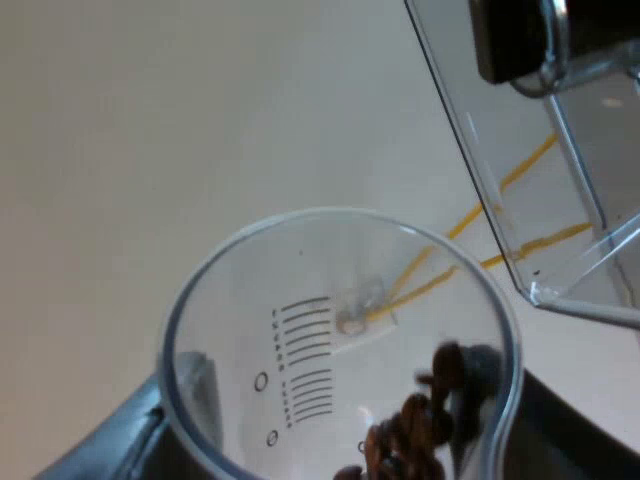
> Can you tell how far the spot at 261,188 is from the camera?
74.4 cm.
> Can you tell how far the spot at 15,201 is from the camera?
67.6 cm.
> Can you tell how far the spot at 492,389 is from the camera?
10.2 cm.
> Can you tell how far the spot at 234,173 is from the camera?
73.5 cm.
